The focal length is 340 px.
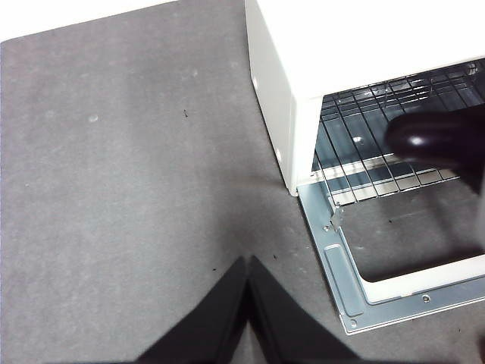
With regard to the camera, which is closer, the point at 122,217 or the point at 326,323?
the point at 326,323

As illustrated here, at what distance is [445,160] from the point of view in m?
0.16

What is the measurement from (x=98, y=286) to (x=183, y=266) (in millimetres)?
103

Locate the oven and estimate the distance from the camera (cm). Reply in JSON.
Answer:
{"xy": [348, 45], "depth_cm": 27.6}

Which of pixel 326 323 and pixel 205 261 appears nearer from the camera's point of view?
pixel 326 323

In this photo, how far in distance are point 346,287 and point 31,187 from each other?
441 mm

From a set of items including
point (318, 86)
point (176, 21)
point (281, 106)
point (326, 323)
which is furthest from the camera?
point (176, 21)

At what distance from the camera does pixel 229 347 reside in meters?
0.09

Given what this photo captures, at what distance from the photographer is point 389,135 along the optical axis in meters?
0.17

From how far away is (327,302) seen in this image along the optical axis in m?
0.38

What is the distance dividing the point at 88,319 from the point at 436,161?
391 mm

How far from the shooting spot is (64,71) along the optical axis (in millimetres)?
601

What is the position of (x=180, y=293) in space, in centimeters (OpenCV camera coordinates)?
(-7.9, 12.9, 39.9)

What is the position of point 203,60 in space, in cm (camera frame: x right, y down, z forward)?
(-7.6, -20.8, 58.8)

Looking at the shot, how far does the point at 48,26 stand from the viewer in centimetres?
65.4

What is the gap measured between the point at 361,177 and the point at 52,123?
1.546 ft

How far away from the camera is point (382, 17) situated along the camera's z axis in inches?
11.31

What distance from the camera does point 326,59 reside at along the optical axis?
27.0 centimetres
